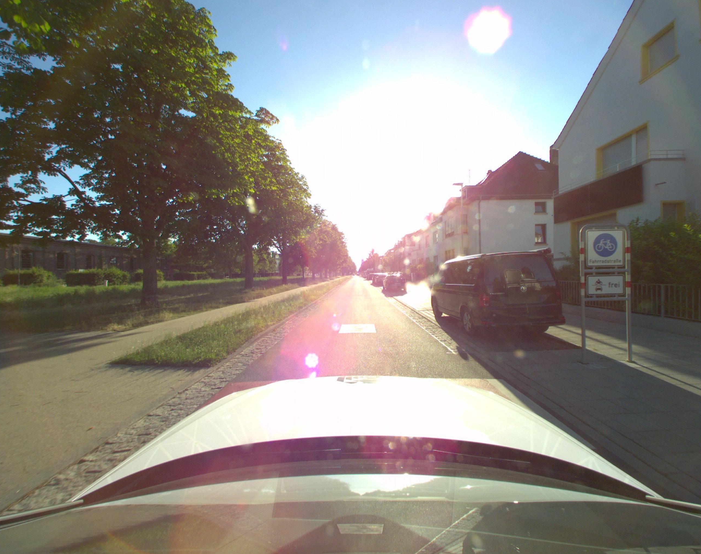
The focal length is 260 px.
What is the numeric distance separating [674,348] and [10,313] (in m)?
18.7

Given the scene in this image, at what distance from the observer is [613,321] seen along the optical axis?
6.98m

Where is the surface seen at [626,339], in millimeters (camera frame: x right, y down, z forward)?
(5720, 1273, 5372)

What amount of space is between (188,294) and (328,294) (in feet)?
32.2

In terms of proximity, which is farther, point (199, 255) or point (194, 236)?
point (199, 255)

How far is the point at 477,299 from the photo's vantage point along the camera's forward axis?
19.2 ft

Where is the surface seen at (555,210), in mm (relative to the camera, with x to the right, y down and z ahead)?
(9149, -2910, 11611)

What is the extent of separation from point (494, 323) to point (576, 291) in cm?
169

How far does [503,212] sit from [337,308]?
56.8 feet

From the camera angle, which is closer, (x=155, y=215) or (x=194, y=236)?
(x=155, y=215)

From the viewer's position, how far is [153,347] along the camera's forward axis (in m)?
5.42

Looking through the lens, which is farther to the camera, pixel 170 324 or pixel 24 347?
pixel 170 324

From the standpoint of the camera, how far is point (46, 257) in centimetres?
3998

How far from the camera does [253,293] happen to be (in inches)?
730

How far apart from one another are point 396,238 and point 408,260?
11146 millimetres

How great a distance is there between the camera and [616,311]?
695 cm

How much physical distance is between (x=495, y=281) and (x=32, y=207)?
541 inches

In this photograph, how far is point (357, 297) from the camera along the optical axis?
17.6 meters

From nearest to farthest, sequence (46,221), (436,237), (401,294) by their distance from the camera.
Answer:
1. (46,221)
2. (401,294)
3. (436,237)

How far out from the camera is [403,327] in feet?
24.9

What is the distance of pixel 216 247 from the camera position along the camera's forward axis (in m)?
18.7

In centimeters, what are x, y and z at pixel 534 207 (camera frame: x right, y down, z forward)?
(1515, -563, 2133)

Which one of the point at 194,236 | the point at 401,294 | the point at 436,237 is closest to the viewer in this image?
the point at 194,236
